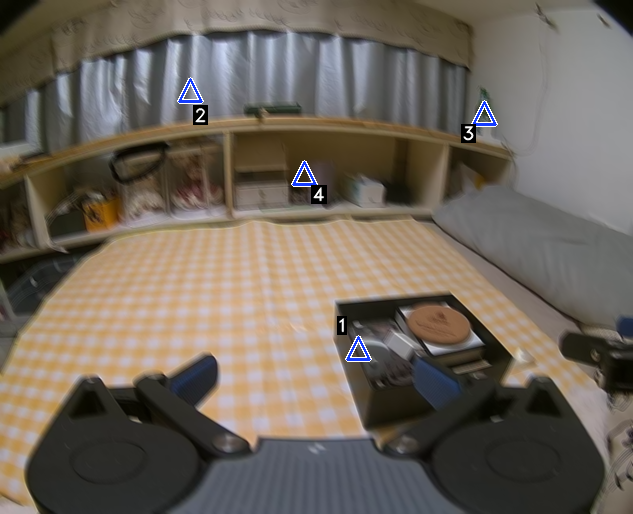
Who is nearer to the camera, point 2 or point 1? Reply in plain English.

Point 1, by the look of it.

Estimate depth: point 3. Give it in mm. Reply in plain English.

Maybe 909 mm.

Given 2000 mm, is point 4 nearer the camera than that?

Yes

